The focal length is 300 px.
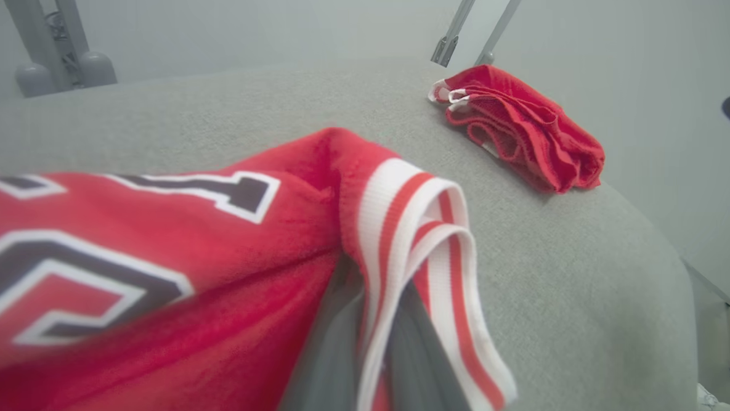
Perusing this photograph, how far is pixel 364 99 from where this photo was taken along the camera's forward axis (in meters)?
0.337

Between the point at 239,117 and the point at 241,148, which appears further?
the point at 239,117

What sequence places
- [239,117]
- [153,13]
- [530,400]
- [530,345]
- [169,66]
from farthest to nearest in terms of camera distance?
[169,66]
[153,13]
[239,117]
[530,345]
[530,400]

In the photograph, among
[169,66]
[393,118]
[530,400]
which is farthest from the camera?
[169,66]

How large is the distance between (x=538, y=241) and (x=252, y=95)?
10.97 inches

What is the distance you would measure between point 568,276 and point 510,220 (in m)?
0.068

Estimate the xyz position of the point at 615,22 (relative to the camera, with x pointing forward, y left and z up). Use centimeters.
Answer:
(62.8, -54.0, 39.8)

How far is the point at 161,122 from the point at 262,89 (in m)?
0.100

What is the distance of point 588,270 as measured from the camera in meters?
0.252

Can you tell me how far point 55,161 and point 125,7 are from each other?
0.379 m

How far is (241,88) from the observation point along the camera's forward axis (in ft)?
0.912

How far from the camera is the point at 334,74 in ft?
1.180

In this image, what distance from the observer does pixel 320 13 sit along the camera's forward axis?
61.9 centimetres

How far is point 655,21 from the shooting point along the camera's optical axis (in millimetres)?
584

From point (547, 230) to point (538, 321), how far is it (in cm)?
9.1

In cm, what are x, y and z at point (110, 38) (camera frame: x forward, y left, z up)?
(42.5, 35.0, 23.1)

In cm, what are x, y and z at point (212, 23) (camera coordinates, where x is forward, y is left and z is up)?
(51.9, 25.3, 30.2)

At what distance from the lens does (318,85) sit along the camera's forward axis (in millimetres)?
327

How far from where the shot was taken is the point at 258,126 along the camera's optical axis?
24.4 centimetres

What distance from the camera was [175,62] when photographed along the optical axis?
528 mm

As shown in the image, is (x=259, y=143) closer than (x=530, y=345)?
No

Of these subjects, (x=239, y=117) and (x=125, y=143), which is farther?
(x=239, y=117)

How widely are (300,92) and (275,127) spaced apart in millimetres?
75
